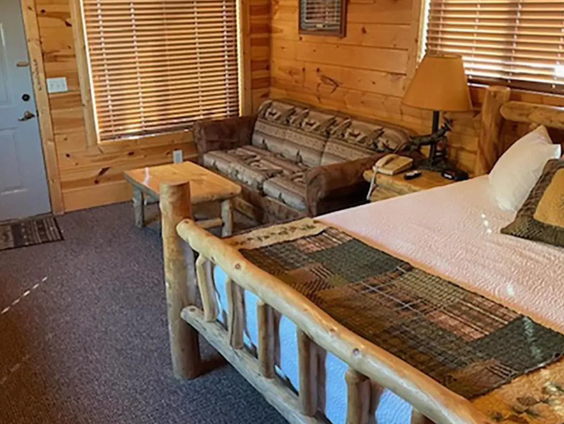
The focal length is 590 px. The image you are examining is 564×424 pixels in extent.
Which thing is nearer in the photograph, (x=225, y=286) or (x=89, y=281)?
(x=225, y=286)

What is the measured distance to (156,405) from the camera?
248cm

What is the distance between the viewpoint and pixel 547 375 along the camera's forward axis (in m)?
1.54

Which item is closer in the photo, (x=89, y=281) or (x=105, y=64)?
(x=89, y=281)

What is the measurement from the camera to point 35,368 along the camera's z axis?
8.92 feet

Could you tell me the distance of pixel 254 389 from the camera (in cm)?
255

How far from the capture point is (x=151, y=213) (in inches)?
187

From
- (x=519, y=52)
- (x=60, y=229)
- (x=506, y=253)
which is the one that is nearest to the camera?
(x=506, y=253)

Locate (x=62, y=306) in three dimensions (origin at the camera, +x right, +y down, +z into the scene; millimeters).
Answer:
(-1257, 540, 3288)

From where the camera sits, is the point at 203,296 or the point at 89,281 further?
the point at 89,281

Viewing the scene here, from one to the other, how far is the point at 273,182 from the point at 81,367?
6.10ft

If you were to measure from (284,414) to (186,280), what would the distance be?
78 centimetres

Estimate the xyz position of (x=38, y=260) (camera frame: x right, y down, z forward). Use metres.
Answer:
(-1.64, 0.33, 3.89)

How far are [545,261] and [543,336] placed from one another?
61cm

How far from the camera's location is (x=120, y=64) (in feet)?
15.5

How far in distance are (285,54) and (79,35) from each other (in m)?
1.74

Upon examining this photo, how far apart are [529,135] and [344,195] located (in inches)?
44.9

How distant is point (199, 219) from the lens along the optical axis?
441 cm

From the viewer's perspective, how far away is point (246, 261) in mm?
1941

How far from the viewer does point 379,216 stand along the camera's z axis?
2706mm

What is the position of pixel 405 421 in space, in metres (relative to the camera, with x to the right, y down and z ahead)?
(0.31, 0.53, 1.48)

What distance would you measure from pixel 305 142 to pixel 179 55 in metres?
1.41

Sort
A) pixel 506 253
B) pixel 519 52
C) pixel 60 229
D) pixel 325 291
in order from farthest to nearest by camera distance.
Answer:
1. pixel 60 229
2. pixel 519 52
3. pixel 506 253
4. pixel 325 291
